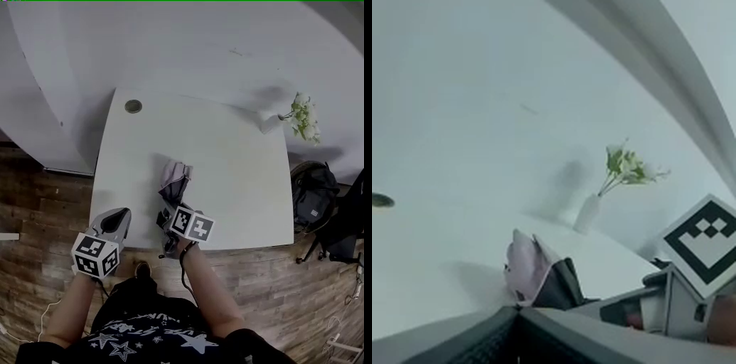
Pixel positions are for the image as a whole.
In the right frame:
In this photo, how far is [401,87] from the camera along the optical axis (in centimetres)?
42.3

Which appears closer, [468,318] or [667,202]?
[468,318]

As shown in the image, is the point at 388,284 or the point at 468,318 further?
the point at 388,284

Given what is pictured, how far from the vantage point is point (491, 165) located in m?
0.60

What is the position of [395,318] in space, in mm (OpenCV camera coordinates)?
(-144, 129, 177)

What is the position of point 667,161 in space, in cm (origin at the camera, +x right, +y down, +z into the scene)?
(55.1, -10.1, 114.4)

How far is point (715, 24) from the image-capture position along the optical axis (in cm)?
83.7

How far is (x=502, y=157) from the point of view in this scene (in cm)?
61.7

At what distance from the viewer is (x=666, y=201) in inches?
49.75

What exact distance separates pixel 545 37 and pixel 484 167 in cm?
38.1

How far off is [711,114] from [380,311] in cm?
150.5

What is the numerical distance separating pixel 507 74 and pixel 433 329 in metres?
0.58

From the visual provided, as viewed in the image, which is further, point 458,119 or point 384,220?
point 458,119

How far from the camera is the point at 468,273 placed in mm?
309

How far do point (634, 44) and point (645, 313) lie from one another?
2.890ft

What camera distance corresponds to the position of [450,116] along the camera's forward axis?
505mm

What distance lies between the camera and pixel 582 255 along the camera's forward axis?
1.853 ft

